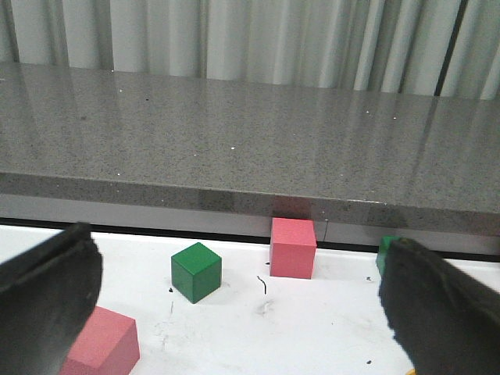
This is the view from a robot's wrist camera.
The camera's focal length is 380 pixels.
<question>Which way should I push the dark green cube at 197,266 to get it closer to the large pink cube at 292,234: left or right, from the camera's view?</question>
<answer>right</answer>
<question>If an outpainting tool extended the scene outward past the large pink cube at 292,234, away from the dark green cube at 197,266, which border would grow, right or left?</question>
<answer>right</answer>
